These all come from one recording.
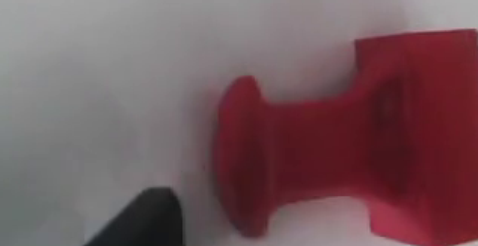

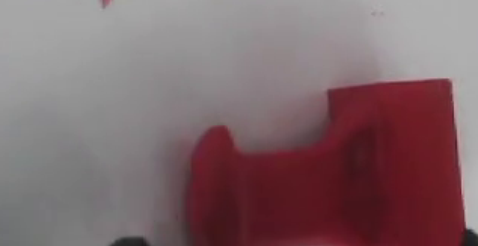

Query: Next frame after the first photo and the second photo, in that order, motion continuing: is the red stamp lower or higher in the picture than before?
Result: lower
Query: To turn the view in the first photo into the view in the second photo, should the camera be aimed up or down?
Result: up
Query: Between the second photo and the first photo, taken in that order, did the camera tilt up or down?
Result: down
